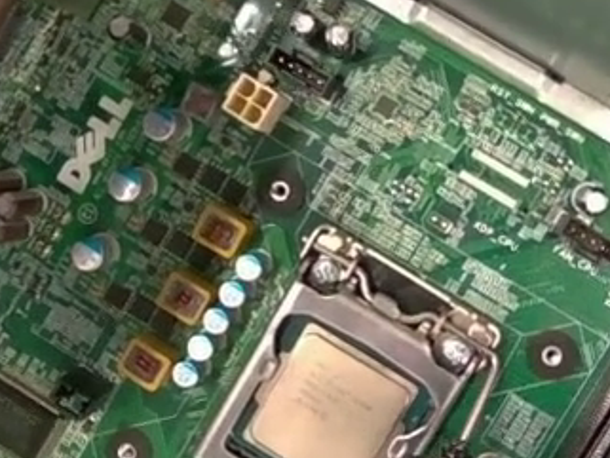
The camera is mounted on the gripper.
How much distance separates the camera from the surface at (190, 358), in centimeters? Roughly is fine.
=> Around 19 cm.
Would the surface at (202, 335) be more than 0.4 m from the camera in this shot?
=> no
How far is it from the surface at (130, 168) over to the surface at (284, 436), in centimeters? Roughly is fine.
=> Best guess: 7 cm.
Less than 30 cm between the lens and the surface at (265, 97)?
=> yes
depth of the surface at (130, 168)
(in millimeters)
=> Maybe 188 mm.
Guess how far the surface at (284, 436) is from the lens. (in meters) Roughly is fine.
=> About 0.18 m.
